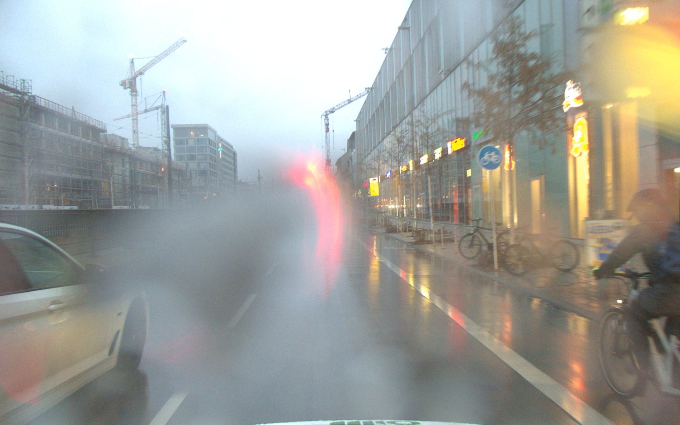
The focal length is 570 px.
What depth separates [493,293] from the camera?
13.8 metres

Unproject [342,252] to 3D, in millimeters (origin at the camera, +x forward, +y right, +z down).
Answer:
(42339, -231, 3048)

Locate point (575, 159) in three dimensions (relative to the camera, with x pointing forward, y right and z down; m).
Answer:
(8.81, 3.54, -0.72)

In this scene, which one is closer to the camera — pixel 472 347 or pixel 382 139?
pixel 472 347

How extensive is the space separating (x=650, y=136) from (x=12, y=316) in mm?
14779

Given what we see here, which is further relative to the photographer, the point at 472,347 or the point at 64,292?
the point at 472,347

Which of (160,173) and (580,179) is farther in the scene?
(160,173)

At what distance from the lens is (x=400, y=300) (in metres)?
42.2

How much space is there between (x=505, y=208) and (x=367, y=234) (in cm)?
2888

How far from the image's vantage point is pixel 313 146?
1669 inches

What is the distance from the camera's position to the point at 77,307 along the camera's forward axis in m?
4.22

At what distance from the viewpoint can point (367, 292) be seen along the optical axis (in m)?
42.3

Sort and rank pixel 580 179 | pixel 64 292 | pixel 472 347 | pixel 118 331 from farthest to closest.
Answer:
pixel 472 347
pixel 580 179
pixel 118 331
pixel 64 292

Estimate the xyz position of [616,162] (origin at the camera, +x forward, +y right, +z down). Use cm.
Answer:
(1651, 781, -128)

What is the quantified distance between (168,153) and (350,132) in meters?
16.4

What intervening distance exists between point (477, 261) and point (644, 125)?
5.35 m

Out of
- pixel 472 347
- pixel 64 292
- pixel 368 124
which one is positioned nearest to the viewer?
pixel 64 292

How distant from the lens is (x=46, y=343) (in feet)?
12.2

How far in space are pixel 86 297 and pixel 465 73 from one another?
11025 millimetres

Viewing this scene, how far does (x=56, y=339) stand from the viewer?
386 centimetres

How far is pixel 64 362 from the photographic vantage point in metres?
3.97

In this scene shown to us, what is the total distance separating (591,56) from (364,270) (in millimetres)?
34096

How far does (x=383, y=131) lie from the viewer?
42181mm
